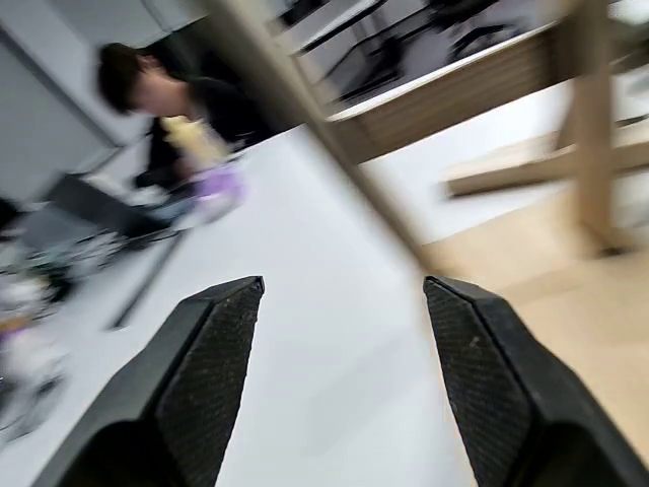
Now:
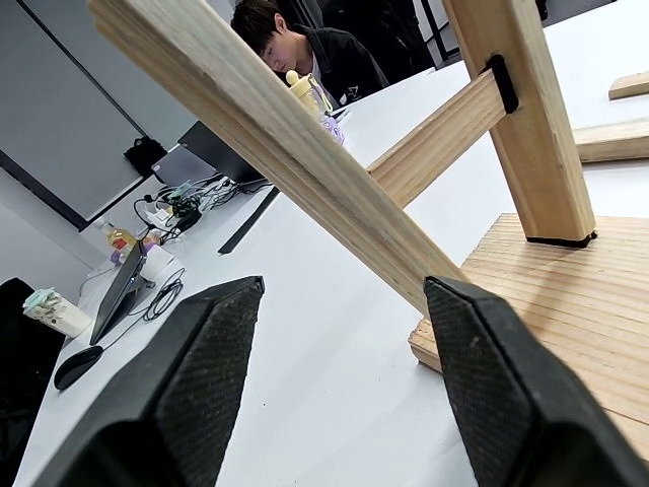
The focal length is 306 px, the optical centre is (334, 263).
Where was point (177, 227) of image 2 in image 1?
[56, 300]
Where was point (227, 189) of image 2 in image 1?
[114, 247]
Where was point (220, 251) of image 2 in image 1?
[117, 323]
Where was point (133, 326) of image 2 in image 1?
[6, 446]
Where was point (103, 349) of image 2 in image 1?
out of view
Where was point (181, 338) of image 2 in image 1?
on the gripper
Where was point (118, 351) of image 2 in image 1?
out of view
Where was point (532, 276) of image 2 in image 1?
hidden
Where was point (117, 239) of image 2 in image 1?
out of view
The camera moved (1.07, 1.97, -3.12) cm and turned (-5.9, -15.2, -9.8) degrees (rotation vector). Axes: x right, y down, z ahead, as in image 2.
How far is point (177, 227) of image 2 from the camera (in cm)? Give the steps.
Match in image 1: (56, 300)
Lens distortion: small
Without the rotation = (56, 300) rotated by (5.9, 15.2, 9.8) degrees = (178, 231)
Shift in y = 231 - 227 = 4 px, too small to triangulate
Depth ≈ 109.8 cm
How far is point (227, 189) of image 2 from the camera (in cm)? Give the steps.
Match in image 1: (114, 247)
Lens distortion: small
Without the rotation = (114, 247) rotated by (5.9, 15.2, 9.8) degrees = (224, 193)
Shift in y = 193 - 189 = 4 px, too small to triangulate
Depth ≈ 115.5 cm
